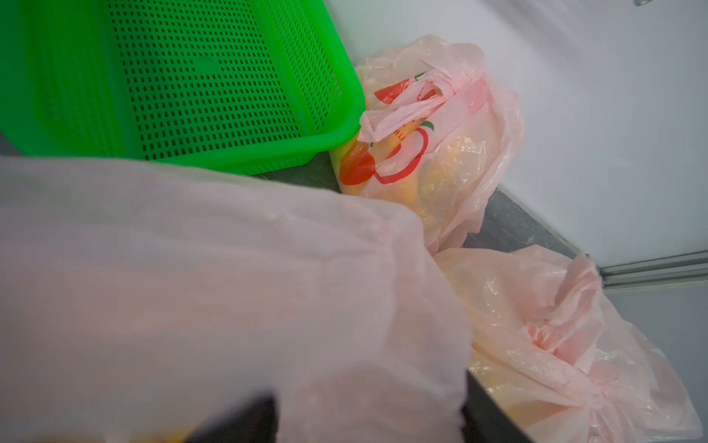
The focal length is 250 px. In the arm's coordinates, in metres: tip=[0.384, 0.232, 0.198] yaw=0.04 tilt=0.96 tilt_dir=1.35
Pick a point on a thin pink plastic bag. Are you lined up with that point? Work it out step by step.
Thin pink plastic bag: at (576, 375)
Spot straight below the gripper: (294, 347)
Error right in the picture ≈ 0.173 m
Error up in the picture ≈ -0.014 m
Picture right, in the arm's axes = (cos(yaw), sin(yaw)) = (cos(0.04), sin(0.04)) = (0.999, 0.040)
Picture up, in the arm's axes = (-sin(yaw), cos(yaw)) = (-0.040, 0.999)
Move = error right × picture right + error up × picture up = 0.173 × (0.999, 0.040) + (-0.014) × (-0.040, 0.999) = (0.173, -0.007) m
Target = tip + move = (0.384, 0.232) + (0.173, -0.007) = (0.557, 0.225) m
Distance to move = √(0.173² + (-0.007)²) = 0.173 m
Lined up (within 0.02 m)? 0.173 ≥ 0.02, so no
